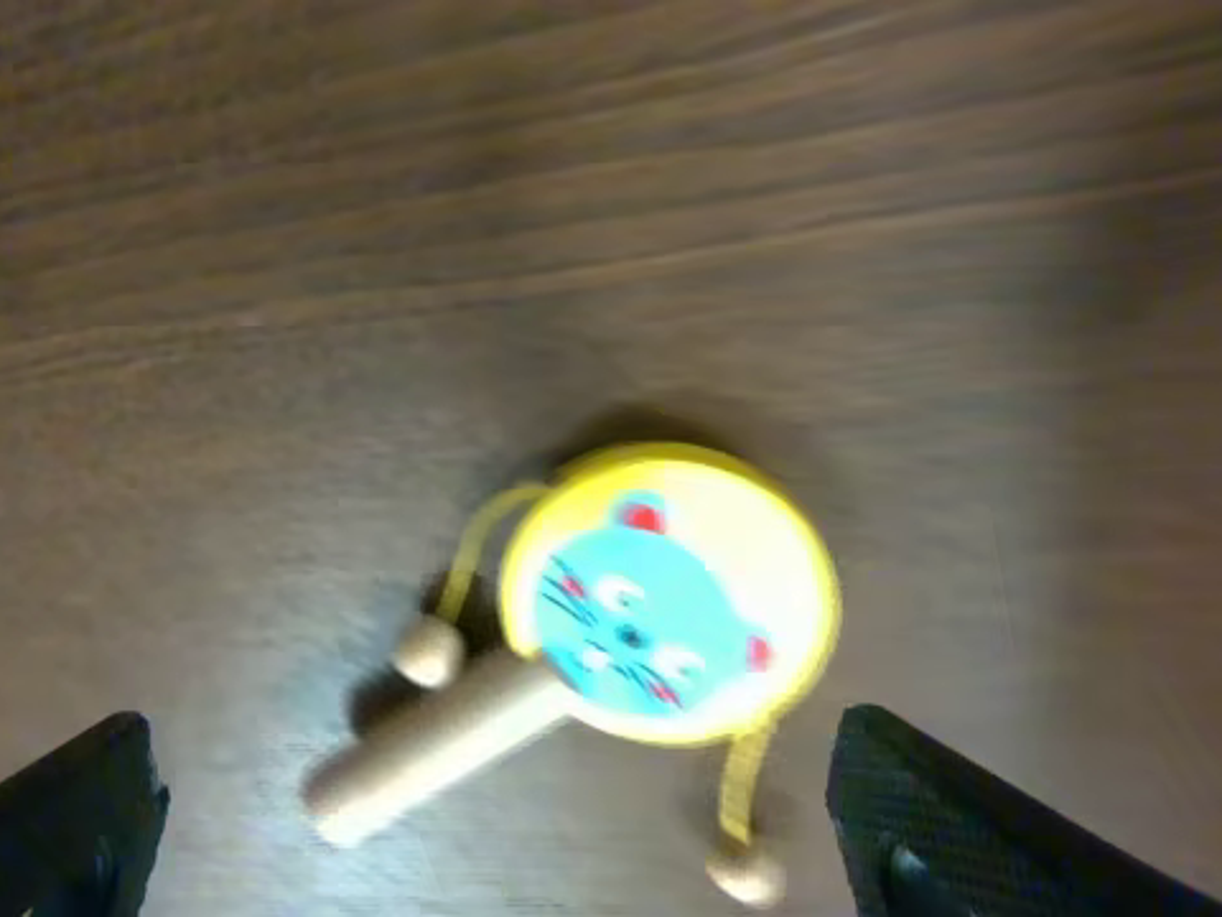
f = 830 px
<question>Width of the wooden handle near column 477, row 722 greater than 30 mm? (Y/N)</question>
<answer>N</answer>
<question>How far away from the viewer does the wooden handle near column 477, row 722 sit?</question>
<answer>140 mm</answer>
